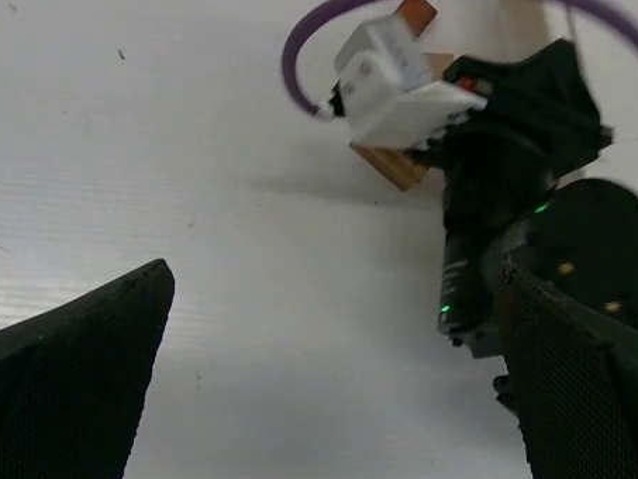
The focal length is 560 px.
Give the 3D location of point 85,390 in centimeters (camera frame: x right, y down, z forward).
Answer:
(-4.4, 2.8, 10.8)

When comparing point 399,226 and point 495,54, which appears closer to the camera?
point 399,226

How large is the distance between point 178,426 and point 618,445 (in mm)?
327

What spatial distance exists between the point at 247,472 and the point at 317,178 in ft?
0.69

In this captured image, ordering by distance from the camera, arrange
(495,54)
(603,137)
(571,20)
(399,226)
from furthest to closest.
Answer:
(495,54), (399,226), (571,20), (603,137)

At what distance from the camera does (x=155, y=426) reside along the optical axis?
0.36m

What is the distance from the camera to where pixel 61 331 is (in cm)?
10.0

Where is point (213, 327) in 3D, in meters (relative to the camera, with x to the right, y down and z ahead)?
(-0.071, 0.059, 0.383)

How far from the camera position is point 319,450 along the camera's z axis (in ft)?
1.27

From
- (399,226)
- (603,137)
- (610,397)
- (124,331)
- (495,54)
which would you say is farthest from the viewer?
(495,54)

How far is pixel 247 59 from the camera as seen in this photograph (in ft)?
1.41

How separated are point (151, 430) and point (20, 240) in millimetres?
146

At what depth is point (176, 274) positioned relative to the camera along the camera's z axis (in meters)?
0.38

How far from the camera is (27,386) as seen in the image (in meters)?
0.09

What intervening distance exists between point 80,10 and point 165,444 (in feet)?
1.00

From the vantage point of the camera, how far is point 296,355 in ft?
1.30

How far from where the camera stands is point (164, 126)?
40.0 centimetres

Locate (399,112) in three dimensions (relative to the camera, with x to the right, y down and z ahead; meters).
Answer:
(0.040, -0.063, 0.267)

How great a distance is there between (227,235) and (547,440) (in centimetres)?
31.0

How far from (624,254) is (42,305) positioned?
1.075 ft

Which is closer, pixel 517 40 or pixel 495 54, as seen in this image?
pixel 517 40

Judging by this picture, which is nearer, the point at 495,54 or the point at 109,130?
the point at 109,130

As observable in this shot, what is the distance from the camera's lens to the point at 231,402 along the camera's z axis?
37.7 cm
